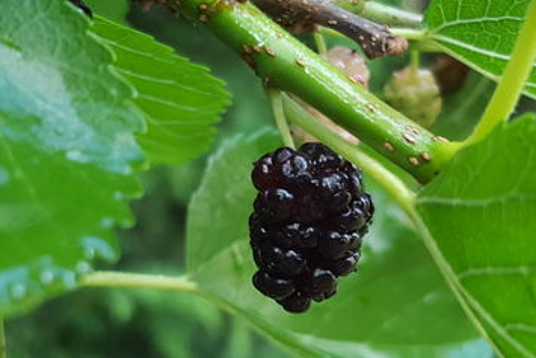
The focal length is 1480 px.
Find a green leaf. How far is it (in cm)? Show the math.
Position in the image: (166, 94)
Endpoints: (101, 18), (206, 150)
Apparent size = √((206 − 101)² + (150 − 18)²) = 169 px
Actual size ≈ 2.5 cm
Depth = focal length × actual size ÷ apparent size = 1480 × 2.5 ÷ 169 = 21.9 cm
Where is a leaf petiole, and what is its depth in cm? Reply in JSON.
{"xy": [518, 62], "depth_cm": 18.1}
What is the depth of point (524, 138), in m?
0.177
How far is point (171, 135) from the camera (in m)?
0.248
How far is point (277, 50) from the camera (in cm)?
19.7
